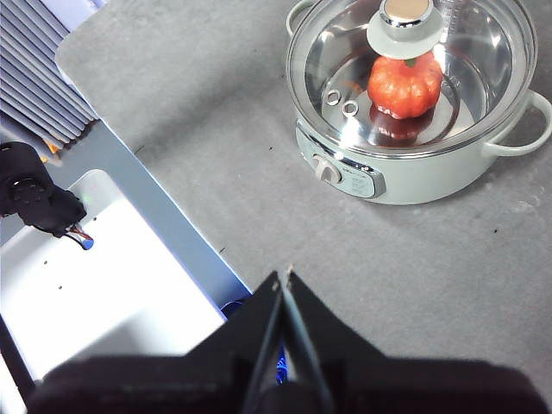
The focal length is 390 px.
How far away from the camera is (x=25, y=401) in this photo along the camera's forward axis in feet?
1.41

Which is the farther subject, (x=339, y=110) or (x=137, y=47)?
(x=137, y=47)

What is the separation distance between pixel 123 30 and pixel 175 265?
1.510 ft

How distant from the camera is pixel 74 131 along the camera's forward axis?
160.4 centimetres

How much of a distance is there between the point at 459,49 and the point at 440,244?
22.7cm

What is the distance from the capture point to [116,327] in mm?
497

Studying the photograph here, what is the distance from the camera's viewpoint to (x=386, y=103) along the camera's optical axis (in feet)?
1.42

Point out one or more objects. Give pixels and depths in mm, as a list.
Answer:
- grey table (216,165): 557 mm
- large round sage-green electric pot (414,178): 384 mm

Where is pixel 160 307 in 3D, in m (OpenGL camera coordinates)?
(-0.154, -0.129, -0.494)

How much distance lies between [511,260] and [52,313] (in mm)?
574

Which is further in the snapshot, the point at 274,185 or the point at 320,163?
the point at 274,185

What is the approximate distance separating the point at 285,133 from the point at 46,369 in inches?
17.32

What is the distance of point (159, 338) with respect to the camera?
0.48 meters

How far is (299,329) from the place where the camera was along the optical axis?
9.4cm

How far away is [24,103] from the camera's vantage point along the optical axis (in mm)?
1399

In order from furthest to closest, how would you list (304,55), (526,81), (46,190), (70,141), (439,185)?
1. (70,141)
2. (46,190)
3. (304,55)
4. (439,185)
5. (526,81)

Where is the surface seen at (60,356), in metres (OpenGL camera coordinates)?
(-0.284, -0.193, -0.499)

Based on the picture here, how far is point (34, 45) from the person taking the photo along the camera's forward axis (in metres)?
1.27
